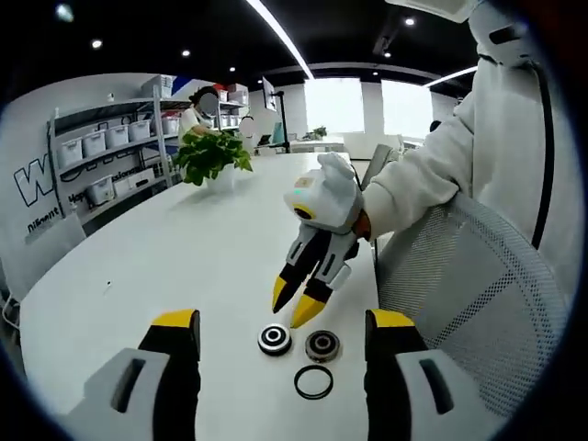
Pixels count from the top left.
Give me the depth of the spot at column 444, row 291.
(A) 0.05 m (B) 0.33 m (C) 0.18 m (D) 0.10 m
(C)
Give me the depth of the spot at column 254, row 89.
(A) 8.19 m (B) 4.61 m
(B)
Give me the depth of the spot at column 271, row 144.
(A) 2.04 m (B) 3.12 m (C) 4.78 m
(A)
Give me the depth of the spot at column 179, row 267.
(A) 0.78 m (B) 0.38 m
(B)
Give me the depth of the spot at column 359, row 123.
(A) 4.68 m (B) 3.33 m (C) 6.58 m (D) 9.26 m
(A)
Give me the depth of the spot at column 440, row 143.
(A) 0.13 m (B) 0.22 m
(B)
